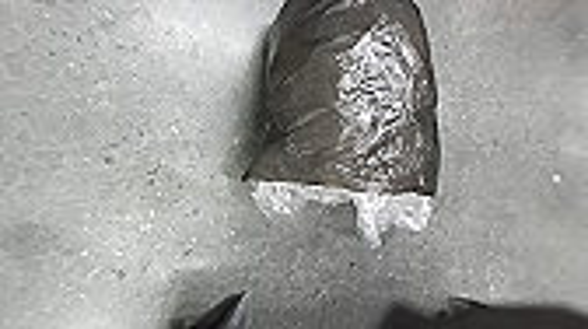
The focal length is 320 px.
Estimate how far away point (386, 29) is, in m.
0.414
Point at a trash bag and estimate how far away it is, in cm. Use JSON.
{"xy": [348, 117], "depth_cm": 39.3}
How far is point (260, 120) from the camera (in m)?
0.571
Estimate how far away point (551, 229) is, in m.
0.909
